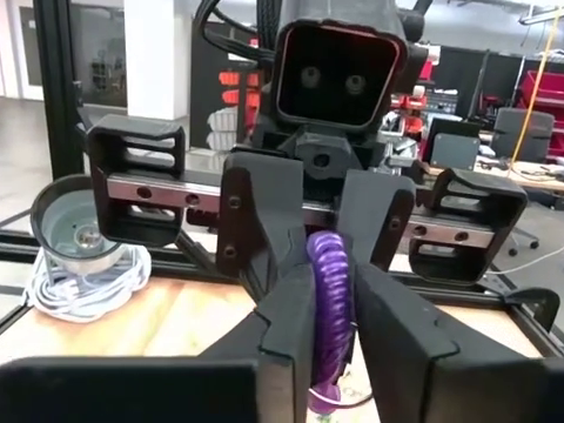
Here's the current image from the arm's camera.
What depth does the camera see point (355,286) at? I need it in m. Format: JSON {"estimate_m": 0.099}
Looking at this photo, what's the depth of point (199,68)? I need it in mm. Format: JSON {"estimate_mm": 3904}
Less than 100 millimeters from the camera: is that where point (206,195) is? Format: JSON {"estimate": false}
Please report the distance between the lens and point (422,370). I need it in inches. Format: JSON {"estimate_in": 2.3}
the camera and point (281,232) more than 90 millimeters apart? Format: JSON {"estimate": true}
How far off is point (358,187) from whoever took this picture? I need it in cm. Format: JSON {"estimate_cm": 14.5}
